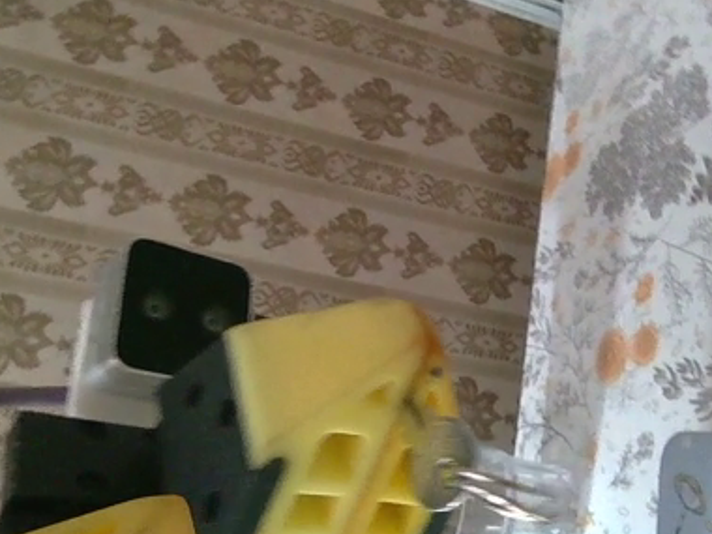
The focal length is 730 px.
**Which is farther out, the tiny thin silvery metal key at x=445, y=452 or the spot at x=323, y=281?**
The spot at x=323, y=281 is further away.

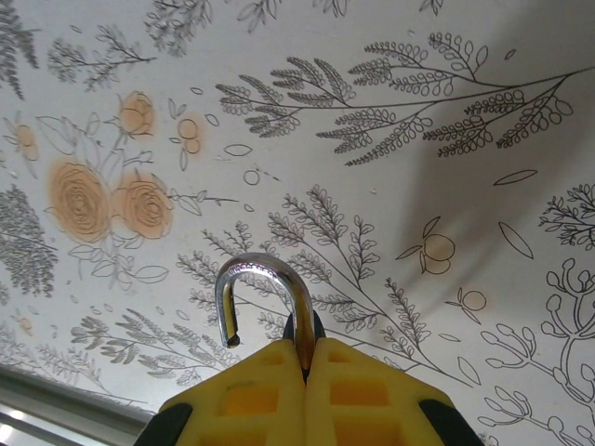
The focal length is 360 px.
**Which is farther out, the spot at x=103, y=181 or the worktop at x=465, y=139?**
The spot at x=103, y=181 is further away.

